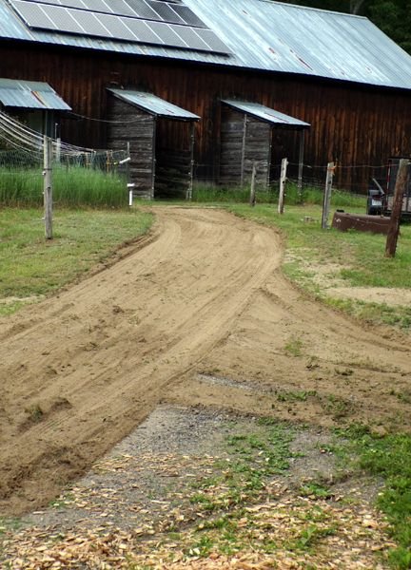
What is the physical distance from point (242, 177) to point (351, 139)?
675 cm

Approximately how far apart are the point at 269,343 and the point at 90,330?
1884 millimetres

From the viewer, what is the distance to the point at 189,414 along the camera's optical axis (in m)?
7.17

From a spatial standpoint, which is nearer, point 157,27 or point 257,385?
point 257,385

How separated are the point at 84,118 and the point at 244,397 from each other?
19.8 meters

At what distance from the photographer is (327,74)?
3183 cm

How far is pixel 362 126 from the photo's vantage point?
33906 mm

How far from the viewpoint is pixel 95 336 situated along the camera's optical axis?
366 inches

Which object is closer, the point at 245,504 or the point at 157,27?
the point at 245,504

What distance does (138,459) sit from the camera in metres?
6.27

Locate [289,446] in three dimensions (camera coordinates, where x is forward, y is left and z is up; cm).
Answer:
(658, -61, -118)

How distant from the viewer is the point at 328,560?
5.00 m

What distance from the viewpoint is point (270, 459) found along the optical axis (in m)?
6.33

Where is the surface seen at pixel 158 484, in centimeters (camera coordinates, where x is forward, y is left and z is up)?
(588, 31, -129)

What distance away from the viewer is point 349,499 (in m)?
5.79

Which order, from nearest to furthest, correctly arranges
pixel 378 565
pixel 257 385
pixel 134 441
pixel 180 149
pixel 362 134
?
pixel 378 565 < pixel 134 441 < pixel 257 385 < pixel 180 149 < pixel 362 134

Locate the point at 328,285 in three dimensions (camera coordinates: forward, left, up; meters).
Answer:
(12.41, -1.69, -0.01)

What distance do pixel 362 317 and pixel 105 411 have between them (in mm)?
4453

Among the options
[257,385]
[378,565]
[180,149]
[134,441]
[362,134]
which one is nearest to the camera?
[378,565]

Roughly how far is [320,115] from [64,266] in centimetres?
2144

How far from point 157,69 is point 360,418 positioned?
22.2 meters

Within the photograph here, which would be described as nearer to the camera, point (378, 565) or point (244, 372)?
point (378, 565)

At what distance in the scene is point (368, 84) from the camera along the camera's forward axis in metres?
33.0
